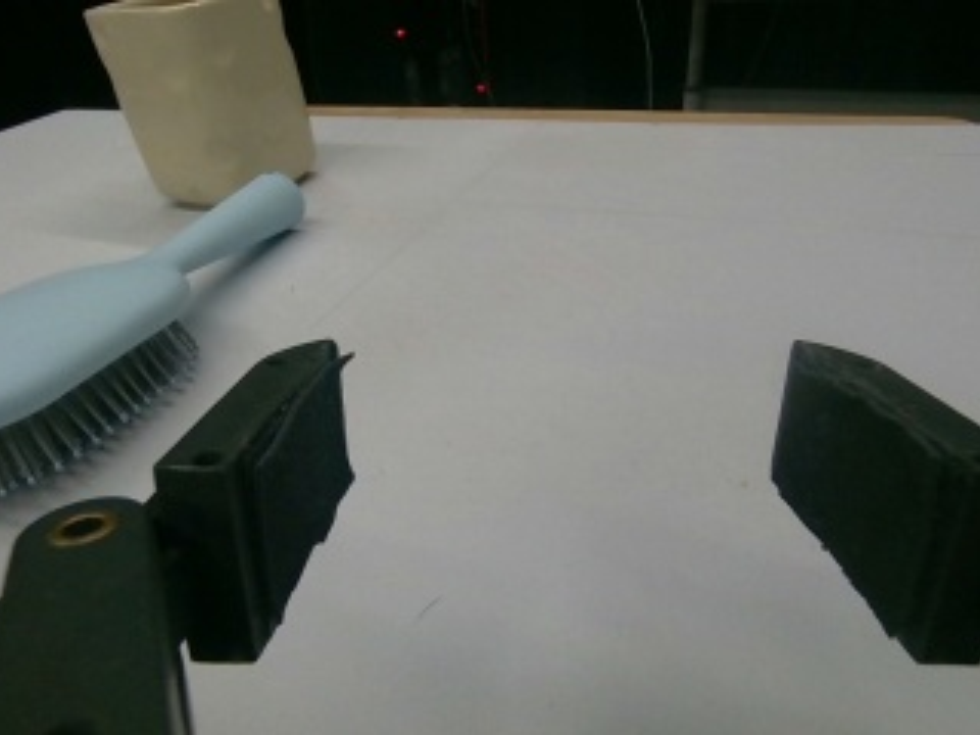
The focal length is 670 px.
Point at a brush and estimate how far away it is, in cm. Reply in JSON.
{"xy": [1, 390], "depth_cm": 18.6}
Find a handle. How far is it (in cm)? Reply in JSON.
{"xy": [261, 209], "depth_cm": 32.0}
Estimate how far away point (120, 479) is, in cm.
20.8
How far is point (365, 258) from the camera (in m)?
0.319
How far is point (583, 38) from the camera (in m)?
1.634
